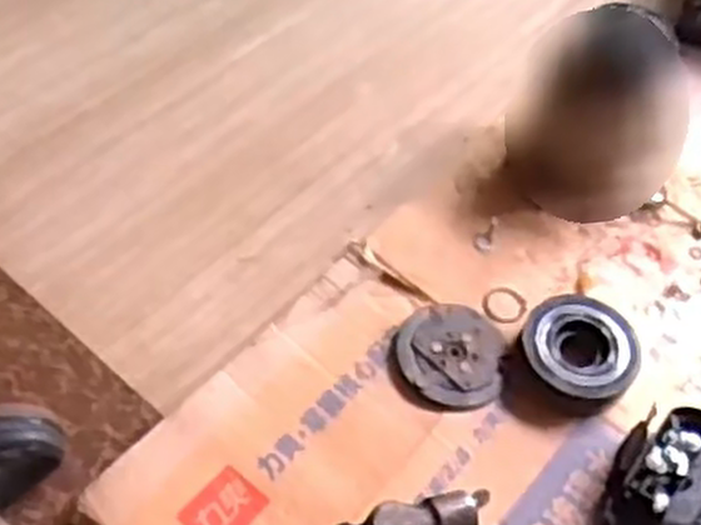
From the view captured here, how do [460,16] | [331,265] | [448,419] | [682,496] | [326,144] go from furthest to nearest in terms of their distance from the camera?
[460,16] → [326,144] → [331,265] → [448,419] → [682,496]

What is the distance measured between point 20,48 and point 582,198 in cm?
65.4

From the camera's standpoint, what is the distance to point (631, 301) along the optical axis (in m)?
0.952

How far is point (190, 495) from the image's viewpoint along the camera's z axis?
0.781 metres

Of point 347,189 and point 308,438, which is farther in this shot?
point 347,189

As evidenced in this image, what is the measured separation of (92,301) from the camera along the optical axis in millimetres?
925

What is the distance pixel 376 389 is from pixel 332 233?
193 mm

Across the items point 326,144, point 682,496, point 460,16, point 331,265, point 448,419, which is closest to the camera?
point 682,496

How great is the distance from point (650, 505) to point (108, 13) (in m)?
0.856

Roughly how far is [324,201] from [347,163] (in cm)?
6.1

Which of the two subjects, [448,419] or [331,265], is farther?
[331,265]

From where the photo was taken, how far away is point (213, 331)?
35.59 inches

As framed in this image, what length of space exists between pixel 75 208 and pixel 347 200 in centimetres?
27.9

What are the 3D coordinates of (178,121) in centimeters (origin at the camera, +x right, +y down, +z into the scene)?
(-18.7, -15.3, 105.7)

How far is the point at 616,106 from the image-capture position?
97.9cm

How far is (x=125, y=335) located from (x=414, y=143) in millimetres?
381

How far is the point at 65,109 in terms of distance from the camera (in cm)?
107.0

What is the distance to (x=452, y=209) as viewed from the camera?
100.6cm

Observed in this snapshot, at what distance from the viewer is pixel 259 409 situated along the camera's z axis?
2.756 ft

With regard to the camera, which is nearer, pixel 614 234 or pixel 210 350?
pixel 210 350

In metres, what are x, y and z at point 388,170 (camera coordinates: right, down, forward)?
(0.041, -0.098, 1.046)

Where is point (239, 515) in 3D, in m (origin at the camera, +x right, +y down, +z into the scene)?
(-0.089, 0.203, 0.781)

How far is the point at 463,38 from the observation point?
119.2 cm
